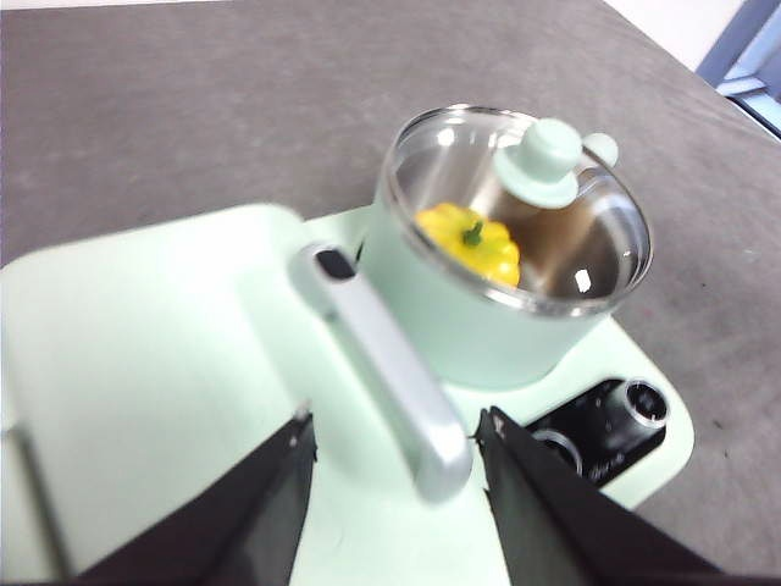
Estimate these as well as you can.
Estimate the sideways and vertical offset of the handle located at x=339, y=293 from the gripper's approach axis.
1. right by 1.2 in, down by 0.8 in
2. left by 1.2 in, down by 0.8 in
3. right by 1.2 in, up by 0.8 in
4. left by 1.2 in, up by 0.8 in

2.

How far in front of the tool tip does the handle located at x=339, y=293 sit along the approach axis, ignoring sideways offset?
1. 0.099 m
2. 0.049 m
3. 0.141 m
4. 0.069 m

3.

